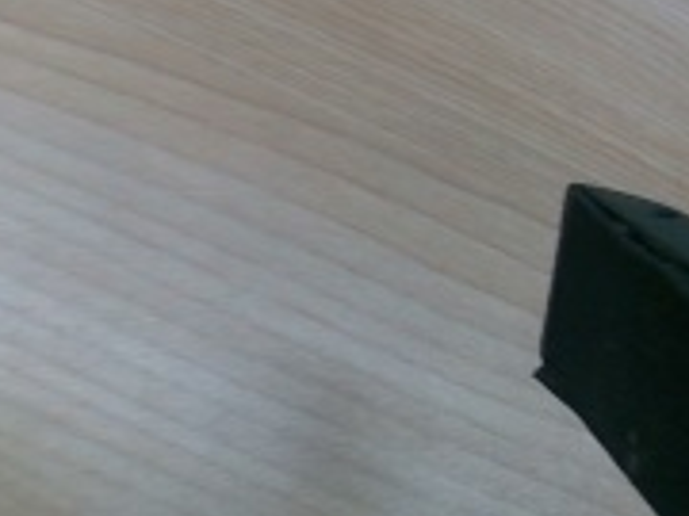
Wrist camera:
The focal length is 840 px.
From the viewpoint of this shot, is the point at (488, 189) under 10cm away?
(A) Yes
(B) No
(B)
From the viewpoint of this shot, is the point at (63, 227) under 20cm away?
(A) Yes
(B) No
(A)
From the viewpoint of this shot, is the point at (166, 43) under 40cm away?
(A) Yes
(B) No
(A)
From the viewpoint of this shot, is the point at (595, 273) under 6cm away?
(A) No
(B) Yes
(A)
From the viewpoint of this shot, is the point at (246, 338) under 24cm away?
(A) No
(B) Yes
(B)
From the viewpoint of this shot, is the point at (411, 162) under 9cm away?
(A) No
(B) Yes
(A)
